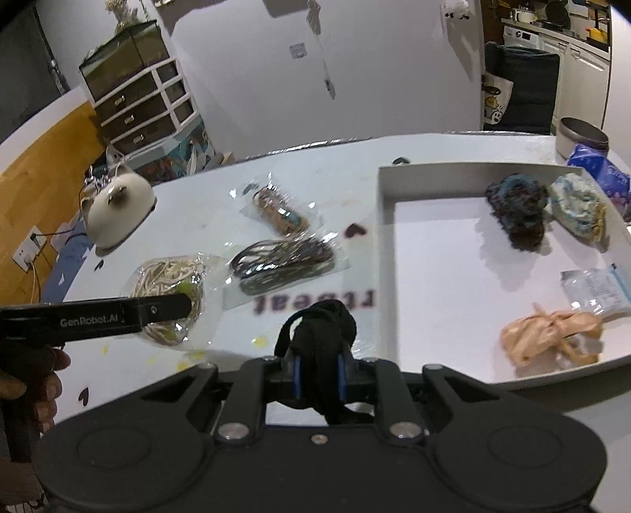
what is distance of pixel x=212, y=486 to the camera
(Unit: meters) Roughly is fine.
About 0.04 m.
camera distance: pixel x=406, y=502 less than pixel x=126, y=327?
Yes.
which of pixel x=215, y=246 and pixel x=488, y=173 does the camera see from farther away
Pixel x=215, y=246.
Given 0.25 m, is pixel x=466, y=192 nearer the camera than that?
No.
